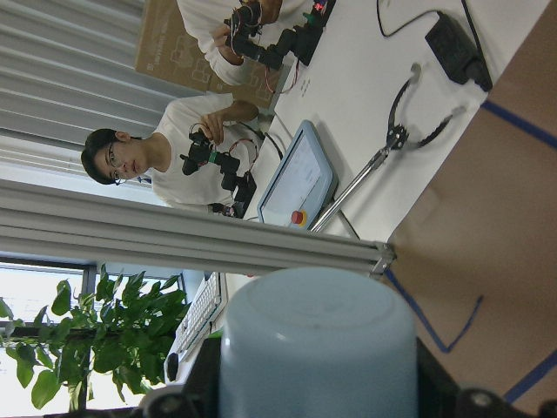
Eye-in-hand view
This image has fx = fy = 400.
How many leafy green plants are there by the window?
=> One
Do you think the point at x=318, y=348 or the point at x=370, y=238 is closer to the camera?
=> point at x=318, y=348
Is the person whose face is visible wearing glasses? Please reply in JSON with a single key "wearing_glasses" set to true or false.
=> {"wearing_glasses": true}
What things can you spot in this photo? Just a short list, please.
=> People, small robot arms, tablet device, reacher-grabber tool, power adapter, keyboard, leafy plant, cardboard, blue tape
